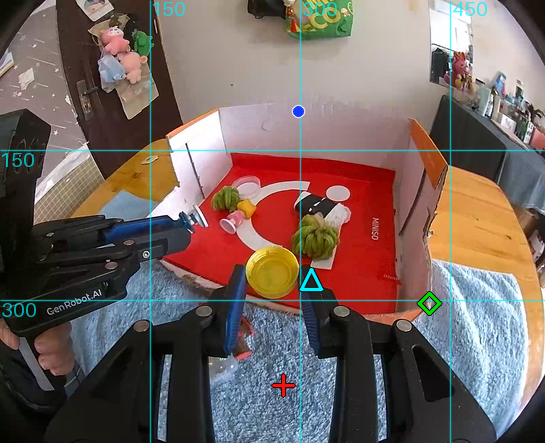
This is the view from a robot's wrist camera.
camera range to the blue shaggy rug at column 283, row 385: 5 inches
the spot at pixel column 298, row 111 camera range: 10 inches
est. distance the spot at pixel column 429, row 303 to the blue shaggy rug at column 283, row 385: 5 inches
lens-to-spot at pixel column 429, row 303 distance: 4 inches
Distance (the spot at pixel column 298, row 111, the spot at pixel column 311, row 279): 9 inches
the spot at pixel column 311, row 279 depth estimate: 4 inches
